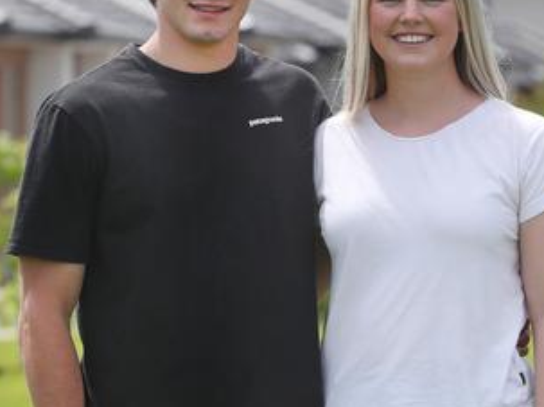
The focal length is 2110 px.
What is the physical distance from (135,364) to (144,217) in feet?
1.04

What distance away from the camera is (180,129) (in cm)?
444

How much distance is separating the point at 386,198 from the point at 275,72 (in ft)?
1.45

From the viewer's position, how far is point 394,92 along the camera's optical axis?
4.61 m

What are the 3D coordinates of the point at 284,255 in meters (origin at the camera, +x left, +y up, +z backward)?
(-0.03, -0.11, -4.50)

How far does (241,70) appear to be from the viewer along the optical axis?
15.2ft

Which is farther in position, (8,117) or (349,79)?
(8,117)

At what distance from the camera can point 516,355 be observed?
4.46 metres

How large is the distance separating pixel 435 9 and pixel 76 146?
82 centimetres

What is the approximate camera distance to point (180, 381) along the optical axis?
4.46 metres

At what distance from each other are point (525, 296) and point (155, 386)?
0.81 m

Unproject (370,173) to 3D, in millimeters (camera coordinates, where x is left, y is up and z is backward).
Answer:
(-211, 65, -4508)

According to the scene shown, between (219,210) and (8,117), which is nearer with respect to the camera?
(219,210)

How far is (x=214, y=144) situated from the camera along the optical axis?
447 centimetres

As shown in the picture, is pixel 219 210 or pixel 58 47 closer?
pixel 219 210

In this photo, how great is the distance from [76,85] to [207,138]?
30 cm

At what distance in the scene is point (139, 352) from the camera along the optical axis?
14.6 feet

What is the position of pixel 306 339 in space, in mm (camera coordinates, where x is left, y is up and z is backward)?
(-73, -291, -4500)

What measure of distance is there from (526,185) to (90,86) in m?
0.94

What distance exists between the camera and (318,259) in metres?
4.65

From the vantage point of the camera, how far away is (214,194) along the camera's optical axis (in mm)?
4457
